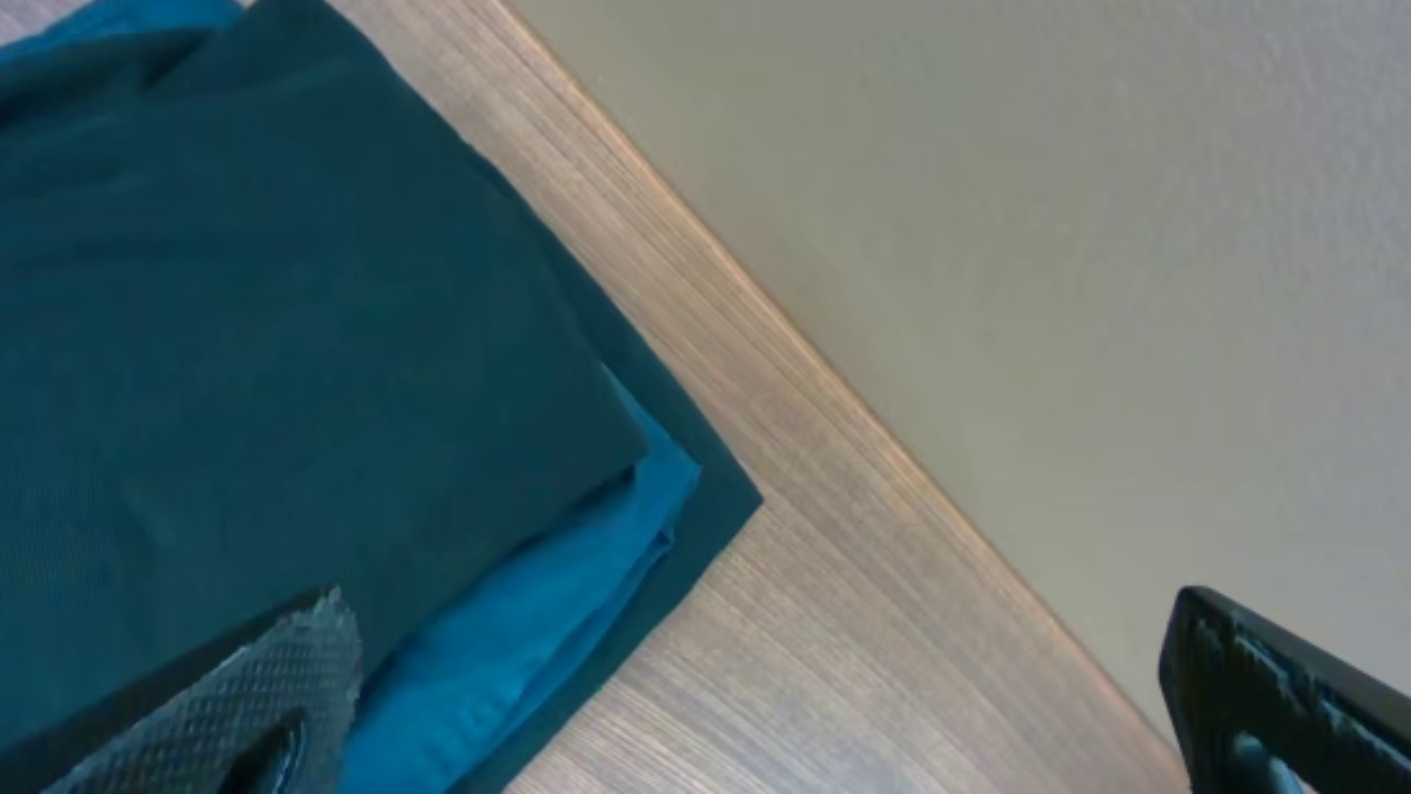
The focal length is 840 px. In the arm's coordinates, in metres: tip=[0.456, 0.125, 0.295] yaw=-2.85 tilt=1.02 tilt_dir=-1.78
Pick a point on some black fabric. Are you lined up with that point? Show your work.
Black fabric: pixel (283, 404)
Going straight down, the gripper lands at: (369, 645)
Error right in the picture ≈ -0.032 m
Error up in the picture ≈ 0.059 m
Picture right, in the arm's axes = (cos(yaw), sin(yaw)) = (cos(-2.85), sin(-2.85)) = (-0.958, -0.287)
Picture up, in the arm's axes = (-sin(yaw), cos(yaw)) = (0.287, -0.958)
Move = error right · picture right + error up · picture up = -0.032 · (-0.958, -0.287) + 0.059 · (0.287, -0.958) = (0.048, -0.047) m
Goal = tip + move = (0.456, 0.125) + (0.048, -0.047) = (0.504, 0.078) m
Length of the move = √(0.048² + (-0.047)²) = 0.067 m
Lined up (within 0.02 m)? 0.067 ≥ 0.02, so no
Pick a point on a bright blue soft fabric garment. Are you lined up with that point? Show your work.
Bright blue soft fabric garment: pixel (499, 651)
Going straight down, the gripper lands at: (369, 645)
Error right in the picture ≈ 0.050 m
Error up in the picture ≈ 0.001 m
Picture right, in the arm's axes = (cos(yaw), sin(yaw)) = (cos(-2.85), sin(-2.85)) = (-0.958, -0.287)
Picture up, in the arm's axes = (-sin(yaw), cos(yaw)) = (0.287, -0.958)
Move = error right · picture right + error up · picture up = 0.050 · (-0.958, -0.287) + 0.001 · (0.287, -0.958) = (-0.048, -0.015) m
Goal = tip + move = (0.456, 0.125) + (-0.048, -0.015) = (0.408, 0.110) m
Length of the move = √((-0.048)² + (-0.015)²) = 0.050 m
Lined up (within 0.02 m)? 0.050 ≥ 0.02, so no
